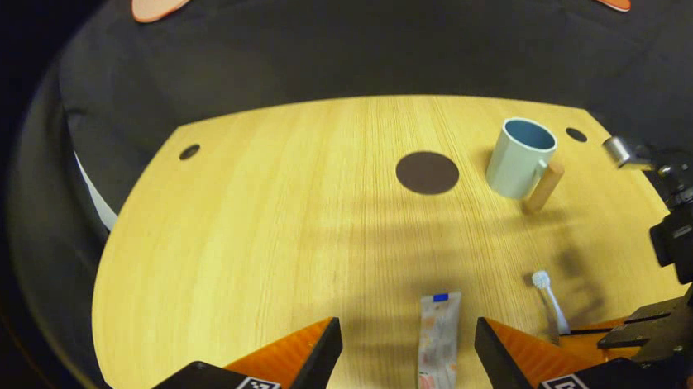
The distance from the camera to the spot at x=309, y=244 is 0.317 m.
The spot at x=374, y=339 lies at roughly 0.226 m from the camera.
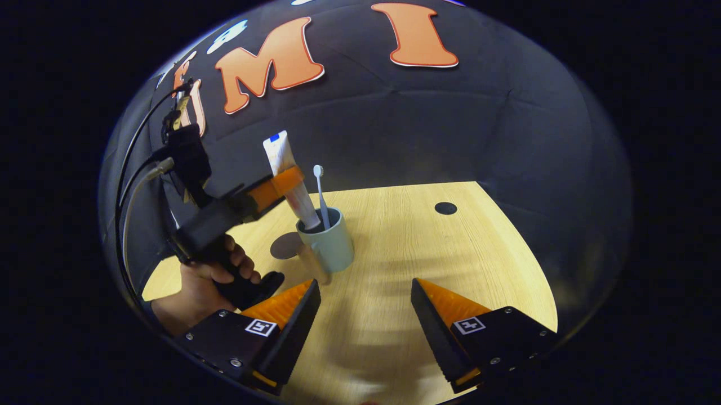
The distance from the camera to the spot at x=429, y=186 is 0.491 m.
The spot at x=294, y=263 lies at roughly 0.328 m from the camera.
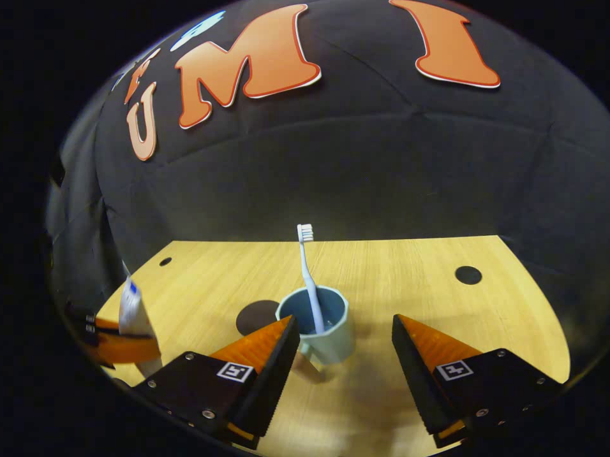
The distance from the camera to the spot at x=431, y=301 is 0.251 m.
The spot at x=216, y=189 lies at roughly 0.484 m from the camera.
